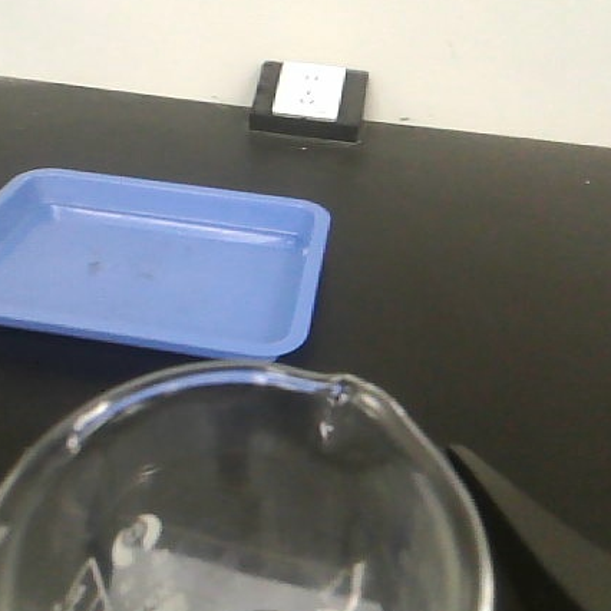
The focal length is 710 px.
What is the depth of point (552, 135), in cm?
96.8
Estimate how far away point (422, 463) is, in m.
0.104
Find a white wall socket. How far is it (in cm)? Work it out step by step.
Position in the image: (310, 89)
Endpoints: (278, 86), (340, 95)
Span in pixels = √((340 − 278)² + (95 − 86)²) = 63 px
Actual span ≈ 8.5 cm
Depth = focal length × actual span ÷ span in pixels = 710 × 8.5 ÷ 63 = 95.8 cm
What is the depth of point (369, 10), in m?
0.934
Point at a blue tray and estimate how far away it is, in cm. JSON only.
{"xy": [195, 270], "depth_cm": 66.2}
